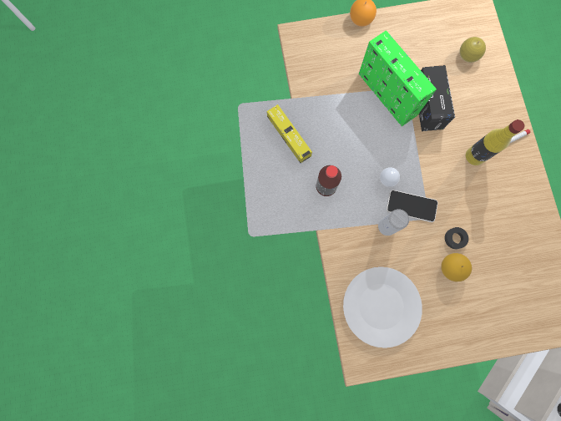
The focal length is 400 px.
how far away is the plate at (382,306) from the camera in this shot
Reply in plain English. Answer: Estimated at 112.1 centimeters.
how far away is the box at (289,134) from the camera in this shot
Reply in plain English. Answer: Estimated at 118.5 centimeters.
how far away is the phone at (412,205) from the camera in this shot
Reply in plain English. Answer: Estimated at 117.0 centimeters.
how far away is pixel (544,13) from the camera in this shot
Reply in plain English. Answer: Estimated at 222.7 centimeters.
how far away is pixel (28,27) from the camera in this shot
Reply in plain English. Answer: Estimated at 223.7 centimeters.
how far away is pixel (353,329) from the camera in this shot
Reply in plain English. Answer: Estimated at 109.9 centimeters.
